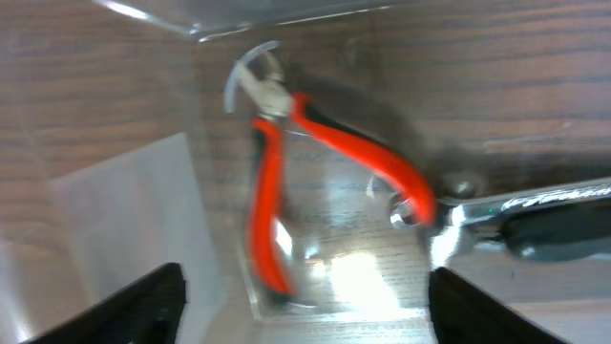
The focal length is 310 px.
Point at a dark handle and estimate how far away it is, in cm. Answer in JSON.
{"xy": [560, 233], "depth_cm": 13.1}
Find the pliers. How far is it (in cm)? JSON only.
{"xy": [281, 104], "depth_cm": 14.4}
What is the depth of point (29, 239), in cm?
17.5
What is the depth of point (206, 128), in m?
0.150
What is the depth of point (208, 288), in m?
0.178
